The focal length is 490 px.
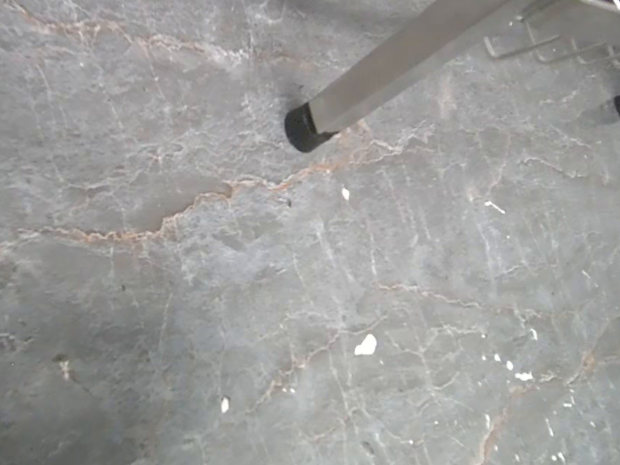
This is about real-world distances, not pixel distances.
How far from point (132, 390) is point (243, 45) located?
0.121 m

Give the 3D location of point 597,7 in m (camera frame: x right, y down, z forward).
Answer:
(0.067, -0.052, 0.147)

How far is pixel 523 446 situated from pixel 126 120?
0.209 m

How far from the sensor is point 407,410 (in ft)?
0.649

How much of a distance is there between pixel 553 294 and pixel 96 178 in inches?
9.49

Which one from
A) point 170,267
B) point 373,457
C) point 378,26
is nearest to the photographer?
point 170,267

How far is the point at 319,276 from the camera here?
18.3 centimetres

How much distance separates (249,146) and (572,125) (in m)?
0.252

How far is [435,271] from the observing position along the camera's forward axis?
0.229 meters

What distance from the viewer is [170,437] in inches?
5.13

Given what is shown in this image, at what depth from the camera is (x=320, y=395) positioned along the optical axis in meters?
0.171

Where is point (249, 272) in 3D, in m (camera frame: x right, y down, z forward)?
(-0.021, 0.012, 0.161)

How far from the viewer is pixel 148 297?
0.440 feet

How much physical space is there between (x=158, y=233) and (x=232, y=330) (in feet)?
0.120

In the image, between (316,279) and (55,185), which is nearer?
(55,185)

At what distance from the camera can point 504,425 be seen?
23.7 cm

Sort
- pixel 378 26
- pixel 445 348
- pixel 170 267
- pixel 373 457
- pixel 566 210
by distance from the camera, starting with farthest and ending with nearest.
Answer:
pixel 566 210 → pixel 378 26 → pixel 445 348 → pixel 373 457 → pixel 170 267

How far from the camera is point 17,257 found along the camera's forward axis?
0.111 m

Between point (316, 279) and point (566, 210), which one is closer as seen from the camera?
point (316, 279)

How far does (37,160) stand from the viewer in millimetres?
120

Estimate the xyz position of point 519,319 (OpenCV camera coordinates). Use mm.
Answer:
(90, 38, 264)

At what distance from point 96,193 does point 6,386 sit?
0.176ft

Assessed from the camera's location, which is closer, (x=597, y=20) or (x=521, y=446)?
(x=597, y=20)
